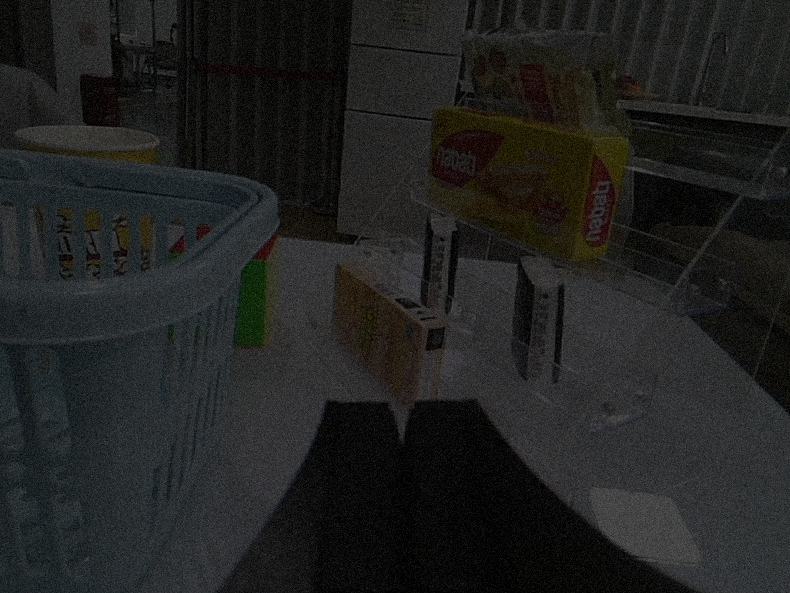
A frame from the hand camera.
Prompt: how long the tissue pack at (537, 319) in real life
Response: around 84 mm

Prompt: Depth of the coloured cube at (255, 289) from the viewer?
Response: around 558 mm

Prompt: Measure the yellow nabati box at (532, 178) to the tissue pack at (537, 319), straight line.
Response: around 125 mm

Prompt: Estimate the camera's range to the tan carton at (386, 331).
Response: around 501 mm

